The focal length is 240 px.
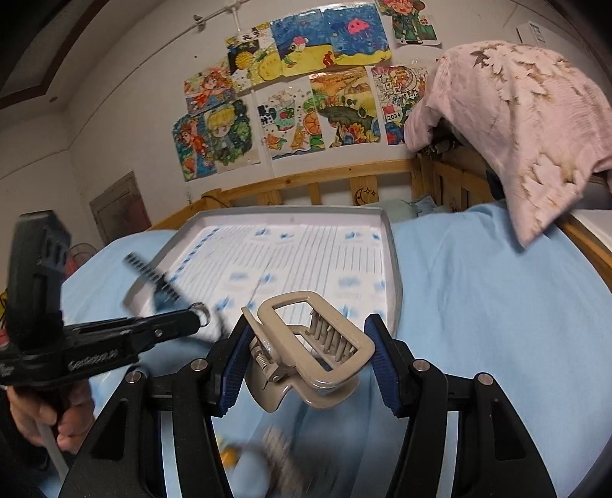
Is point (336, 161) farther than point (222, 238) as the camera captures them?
Yes

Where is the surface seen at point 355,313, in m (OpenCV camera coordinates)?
(0.049, 0.056, 0.236)

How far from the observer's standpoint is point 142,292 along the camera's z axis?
0.937 feet

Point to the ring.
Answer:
(201, 313)

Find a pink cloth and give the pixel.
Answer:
[508,114]

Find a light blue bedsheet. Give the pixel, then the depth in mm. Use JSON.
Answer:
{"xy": [477, 287], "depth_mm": 187}

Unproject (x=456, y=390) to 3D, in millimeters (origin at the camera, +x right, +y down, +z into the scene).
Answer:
(52, 46, 61)

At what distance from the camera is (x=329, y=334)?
108 mm

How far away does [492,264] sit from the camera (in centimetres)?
19.9

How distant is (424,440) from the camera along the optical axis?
41mm

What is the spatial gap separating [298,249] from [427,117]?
0.540 m

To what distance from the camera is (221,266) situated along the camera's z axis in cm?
32.2

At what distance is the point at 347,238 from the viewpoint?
1.121 feet

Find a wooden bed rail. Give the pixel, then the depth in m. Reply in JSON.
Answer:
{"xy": [307, 176], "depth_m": 0.993}

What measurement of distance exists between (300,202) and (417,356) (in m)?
0.973

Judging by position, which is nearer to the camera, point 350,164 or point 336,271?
point 336,271

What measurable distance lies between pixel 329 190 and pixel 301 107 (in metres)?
0.403

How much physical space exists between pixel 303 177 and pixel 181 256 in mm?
755

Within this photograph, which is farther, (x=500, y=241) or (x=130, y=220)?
(x=130, y=220)

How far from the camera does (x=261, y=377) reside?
9.8 cm

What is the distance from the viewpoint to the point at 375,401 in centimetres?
15.2
